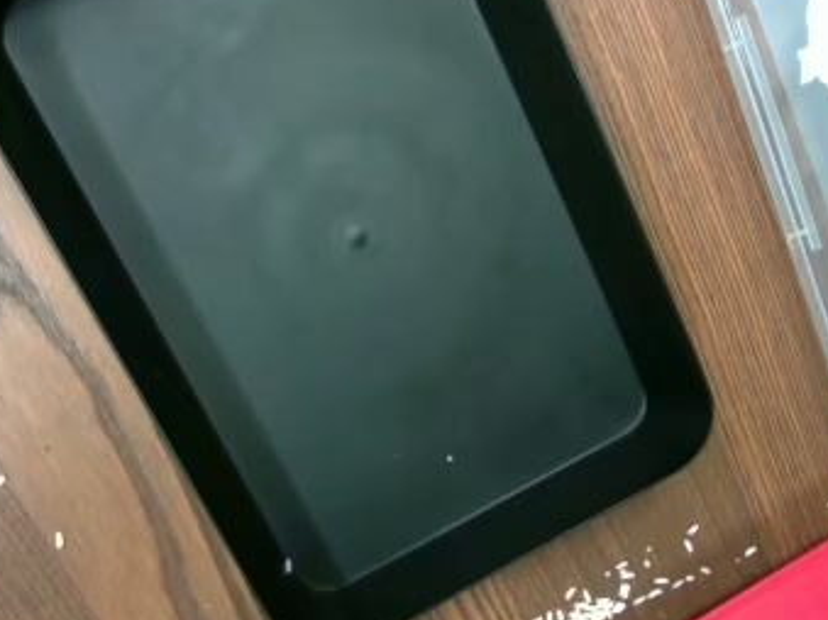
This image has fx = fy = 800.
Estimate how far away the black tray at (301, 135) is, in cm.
31.1
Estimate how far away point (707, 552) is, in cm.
36.4
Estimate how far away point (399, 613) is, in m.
0.317
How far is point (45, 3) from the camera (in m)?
0.278
